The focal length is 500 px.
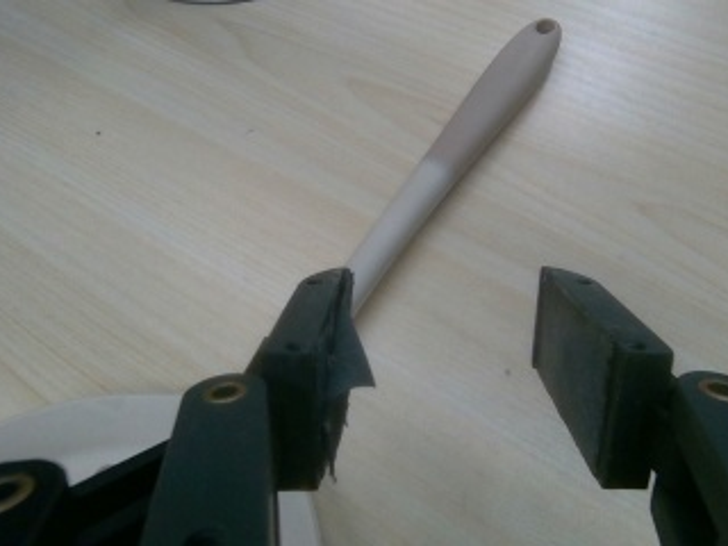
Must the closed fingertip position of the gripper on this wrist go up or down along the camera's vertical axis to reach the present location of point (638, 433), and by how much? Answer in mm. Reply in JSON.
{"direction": "down", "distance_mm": 17}

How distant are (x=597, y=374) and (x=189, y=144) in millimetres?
204

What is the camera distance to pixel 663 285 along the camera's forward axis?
0.18m

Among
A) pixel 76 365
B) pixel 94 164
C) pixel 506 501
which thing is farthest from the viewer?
pixel 94 164

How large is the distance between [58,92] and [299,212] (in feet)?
0.47

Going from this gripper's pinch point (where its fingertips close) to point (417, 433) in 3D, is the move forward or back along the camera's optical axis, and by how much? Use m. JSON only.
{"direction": "forward", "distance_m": 0.046}

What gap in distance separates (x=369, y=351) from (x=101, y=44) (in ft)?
0.73

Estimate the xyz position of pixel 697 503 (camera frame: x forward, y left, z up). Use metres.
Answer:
(0.059, -0.042, -0.029)

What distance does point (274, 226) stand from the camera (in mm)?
202

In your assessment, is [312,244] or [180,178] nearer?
[312,244]

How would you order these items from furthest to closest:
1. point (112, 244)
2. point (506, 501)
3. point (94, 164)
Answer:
1. point (94, 164)
2. point (112, 244)
3. point (506, 501)

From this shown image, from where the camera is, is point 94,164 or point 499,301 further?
point 94,164

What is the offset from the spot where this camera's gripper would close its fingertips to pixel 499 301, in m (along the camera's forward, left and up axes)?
(0.067, -0.033, -0.004)

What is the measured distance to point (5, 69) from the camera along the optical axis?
25.9 centimetres

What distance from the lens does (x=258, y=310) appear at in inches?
7.23

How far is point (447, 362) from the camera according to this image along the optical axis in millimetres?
169

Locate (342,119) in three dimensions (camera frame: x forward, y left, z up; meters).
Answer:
(0.229, 0.010, 0.071)

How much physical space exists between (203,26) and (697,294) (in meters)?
0.27

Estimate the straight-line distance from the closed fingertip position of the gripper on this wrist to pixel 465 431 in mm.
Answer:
66

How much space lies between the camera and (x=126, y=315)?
186 mm

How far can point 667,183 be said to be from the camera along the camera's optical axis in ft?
0.65

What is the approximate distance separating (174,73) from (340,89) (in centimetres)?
8.4

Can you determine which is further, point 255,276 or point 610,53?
point 610,53

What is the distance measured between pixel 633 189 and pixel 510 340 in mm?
89

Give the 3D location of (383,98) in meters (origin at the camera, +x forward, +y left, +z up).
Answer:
(0.234, -0.010, 0.082)

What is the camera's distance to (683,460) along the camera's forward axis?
2.43 inches

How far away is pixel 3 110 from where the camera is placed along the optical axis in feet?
0.80
